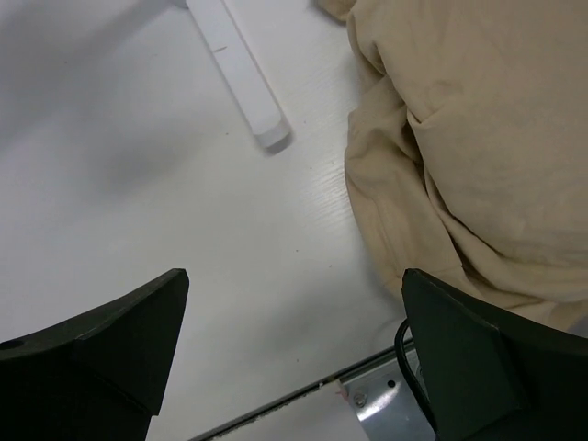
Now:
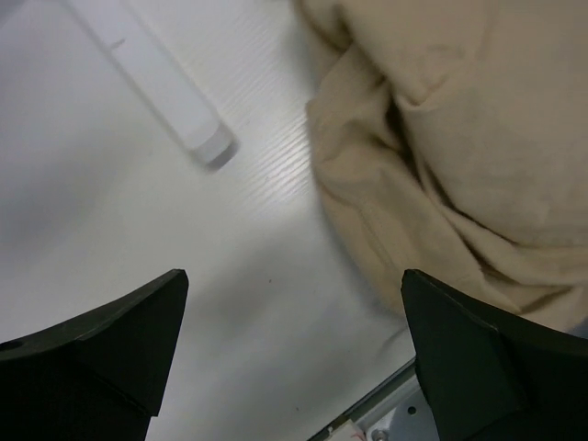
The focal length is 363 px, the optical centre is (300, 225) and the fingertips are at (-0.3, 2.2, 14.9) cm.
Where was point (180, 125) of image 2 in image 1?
[251, 115]
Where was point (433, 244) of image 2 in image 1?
[427, 238]
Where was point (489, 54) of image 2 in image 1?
[480, 92]
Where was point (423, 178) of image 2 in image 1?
[427, 184]
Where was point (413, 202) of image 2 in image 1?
[417, 202]
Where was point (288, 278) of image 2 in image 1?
[312, 252]
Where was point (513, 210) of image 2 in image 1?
[495, 222]
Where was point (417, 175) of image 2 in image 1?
[424, 181]
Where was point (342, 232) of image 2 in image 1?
[359, 220]
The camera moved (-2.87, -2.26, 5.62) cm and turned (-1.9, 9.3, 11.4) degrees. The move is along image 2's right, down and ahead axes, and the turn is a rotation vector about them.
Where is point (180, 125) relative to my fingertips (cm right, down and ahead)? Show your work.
Same point in image 1: (251, 115)
Lens distortion: small, but the point shifts too little to triangulate reliably
Depth by eye ≈ 23.3 cm
Right of the camera = (x - centre x) · depth / focal length = (180 - 300) · 23.3 / 363 = -7.7 cm
Down from the camera = (y - centre y) · depth / focal length = (125 - 225) · 23.3 / 363 = -6.4 cm
Offset = (right, down, depth) - fingertips = (-7.7, -6.4, 23.3) - (-0.3, 2.2, 14.9) = (-7.4, -8.6, 8.4) cm
Between the fingers? no
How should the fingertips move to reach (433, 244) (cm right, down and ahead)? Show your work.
Same point in image 1: (427, 238)
Lens distortion: small
Without the rotation = (427, 238) rotated by (1.9, -9.3, -11.4) degrees = (363, 207)
Parallax in x = 363 - 433 = -70 px
Pixels from centre = 363 - 300 = 63 px
Depth = (focal length · move right - pixels from centre · move ahead) / parallax = (363 · (-2.87) - 63 · 5.62) / (-70) = (-1041.81 - 354.06) / (-70) = -1395.87 / (-70) = 19.9 cm
Right of the camera = (x - centre x) · depth / focal length = (433 - 300) · 19.9 / 363 = 7.3 cm
Down from the camera = (y - centre y) · depth / focal length = (244 - 225) · 19.9 / 363 = 1.0 cm
Offset = (right, down, depth) - fingertips = (7.3, 1.0, 19.9) - (-0.3, 2.2, 14.9) = (7.6, -1.2, 5.0) cm
Between the fingers? no
